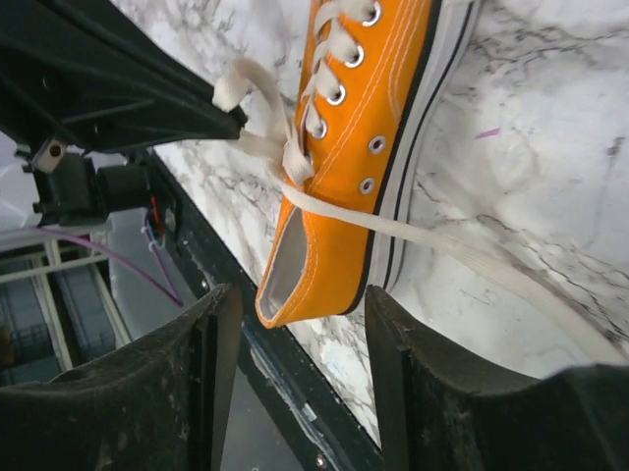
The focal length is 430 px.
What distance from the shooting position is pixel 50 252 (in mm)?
2436

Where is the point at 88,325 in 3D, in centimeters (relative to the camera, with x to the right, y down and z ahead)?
(-125.9, 50.2, 237.0)

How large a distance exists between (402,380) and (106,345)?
2.614 metres

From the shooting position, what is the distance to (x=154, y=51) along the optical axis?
0.565ft

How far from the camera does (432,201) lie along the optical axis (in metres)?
0.219

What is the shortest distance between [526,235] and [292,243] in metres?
0.115

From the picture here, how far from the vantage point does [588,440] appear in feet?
0.106

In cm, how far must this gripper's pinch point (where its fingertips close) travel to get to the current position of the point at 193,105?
9.0

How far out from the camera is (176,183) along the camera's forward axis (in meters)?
0.528

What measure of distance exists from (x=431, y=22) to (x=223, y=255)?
0.344m

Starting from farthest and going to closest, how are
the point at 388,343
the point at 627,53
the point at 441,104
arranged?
the point at 441,104, the point at 627,53, the point at 388,343

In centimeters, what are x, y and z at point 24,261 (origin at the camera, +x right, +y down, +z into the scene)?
(-168.2, 15.1, 245.7)

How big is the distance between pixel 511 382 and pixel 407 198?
0.168 metres

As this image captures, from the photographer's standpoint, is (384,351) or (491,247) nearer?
(384,351)

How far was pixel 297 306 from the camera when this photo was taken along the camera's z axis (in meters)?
0.227

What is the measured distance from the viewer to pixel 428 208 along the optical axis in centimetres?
22.3

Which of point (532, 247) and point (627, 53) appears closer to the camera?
point (627, 53)

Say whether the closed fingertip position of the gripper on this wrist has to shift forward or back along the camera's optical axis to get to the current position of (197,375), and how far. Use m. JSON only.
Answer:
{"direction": "back", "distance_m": 0.052}

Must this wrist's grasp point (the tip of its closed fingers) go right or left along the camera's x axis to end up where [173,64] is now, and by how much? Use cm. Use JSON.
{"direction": "left", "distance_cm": 5.3}

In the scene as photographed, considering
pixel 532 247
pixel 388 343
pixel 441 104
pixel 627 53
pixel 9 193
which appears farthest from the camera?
pixel 9 193

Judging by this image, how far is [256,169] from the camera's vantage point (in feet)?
1.181

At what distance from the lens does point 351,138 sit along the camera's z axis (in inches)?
7.21

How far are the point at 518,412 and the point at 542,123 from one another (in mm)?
156

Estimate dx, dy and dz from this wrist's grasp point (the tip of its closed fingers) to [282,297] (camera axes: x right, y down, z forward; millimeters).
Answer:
(-14, 16, 93)

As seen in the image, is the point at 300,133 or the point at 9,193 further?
the point at 9,193

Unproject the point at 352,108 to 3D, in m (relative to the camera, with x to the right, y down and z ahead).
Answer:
(0.016, -0.054, 0.180)

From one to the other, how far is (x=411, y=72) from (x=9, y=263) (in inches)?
113.73
